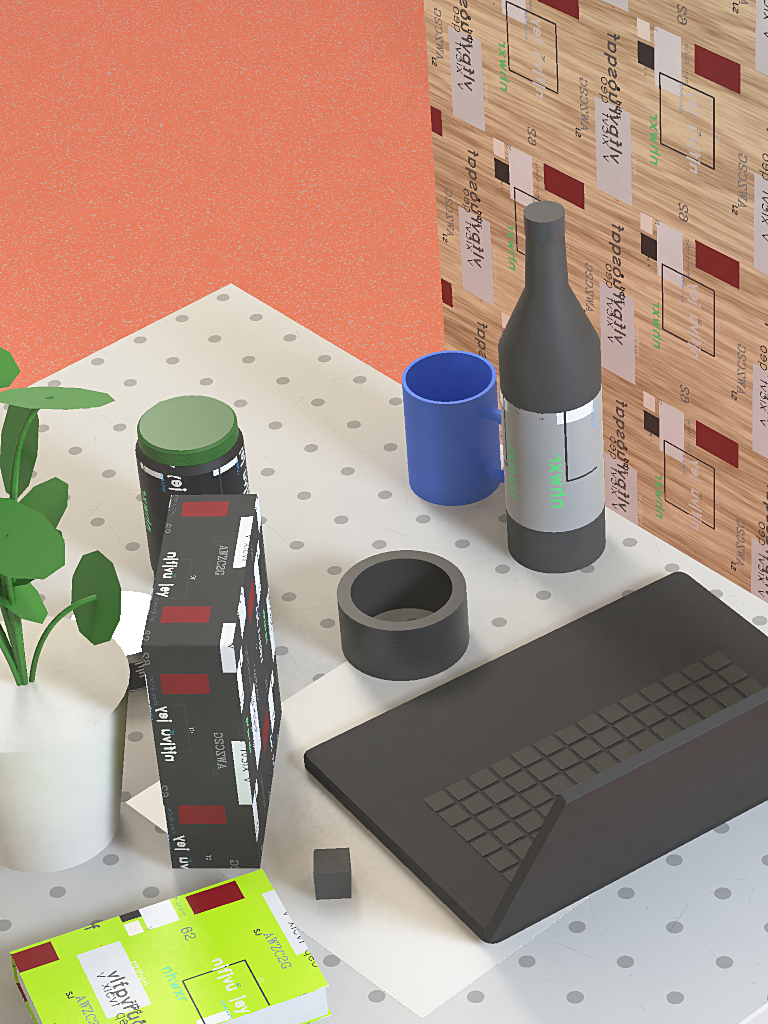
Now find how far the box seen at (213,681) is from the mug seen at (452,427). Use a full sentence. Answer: The segment joining the mug seen at (452,427) and the box seen at (213,681) has a length of 0.45 metres.
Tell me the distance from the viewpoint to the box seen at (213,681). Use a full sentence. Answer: Looking through the camera, the box seen at (213,681) is about 2.07 metres away.
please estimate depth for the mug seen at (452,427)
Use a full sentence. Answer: The picture puts the mug seen at (452,427) at a depth of 2.45 metres.
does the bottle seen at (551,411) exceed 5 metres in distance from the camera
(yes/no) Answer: No
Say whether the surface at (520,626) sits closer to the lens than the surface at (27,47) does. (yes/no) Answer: Yes
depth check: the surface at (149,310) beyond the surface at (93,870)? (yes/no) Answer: Yes
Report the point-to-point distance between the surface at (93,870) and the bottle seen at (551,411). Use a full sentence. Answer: The distance of the surface at (93,870) from the bottle seen at (551,411) is about 0.48 metres.
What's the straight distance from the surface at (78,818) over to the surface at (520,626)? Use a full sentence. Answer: The segment joining the surface at (78,818) and the surface at (520,626) has a length of 0.40 metres.
